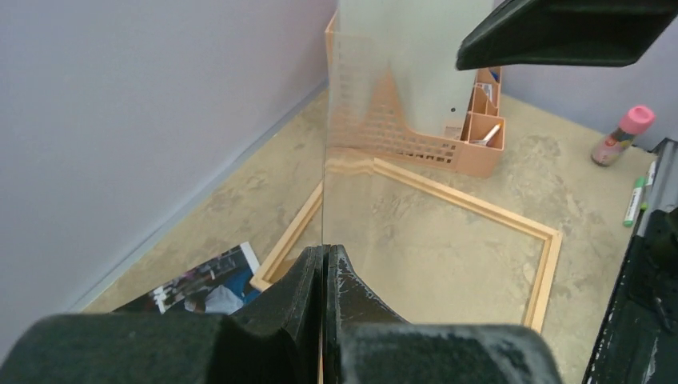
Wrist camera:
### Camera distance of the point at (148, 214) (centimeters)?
63.9 cm from the camera.

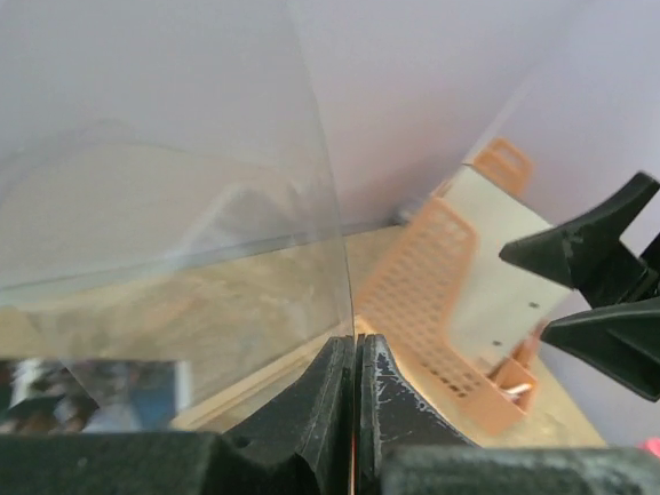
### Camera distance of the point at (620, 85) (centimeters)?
80.3 cm from the camera.

